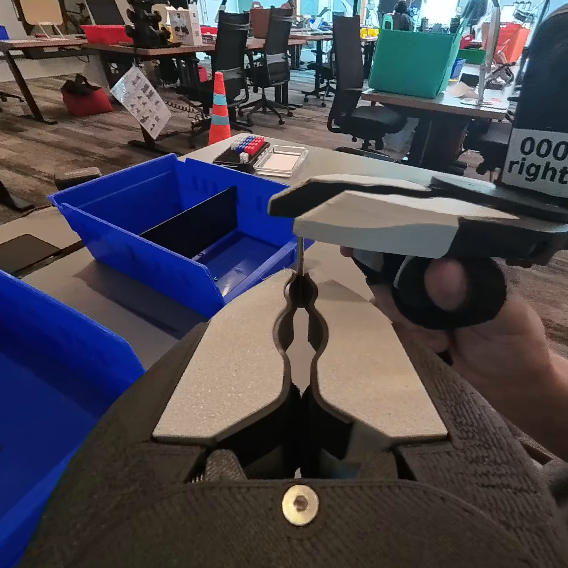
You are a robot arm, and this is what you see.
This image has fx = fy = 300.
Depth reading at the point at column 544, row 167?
15.4 cm
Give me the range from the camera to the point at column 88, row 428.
28.6 cm
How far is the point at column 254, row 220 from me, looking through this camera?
51.7 cm
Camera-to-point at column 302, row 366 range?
33.4 cm
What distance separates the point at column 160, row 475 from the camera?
5.7 cm
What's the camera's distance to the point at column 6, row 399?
31.1 cm
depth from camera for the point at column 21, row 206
211.5 cm
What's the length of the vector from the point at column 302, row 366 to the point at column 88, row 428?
21.0 cm
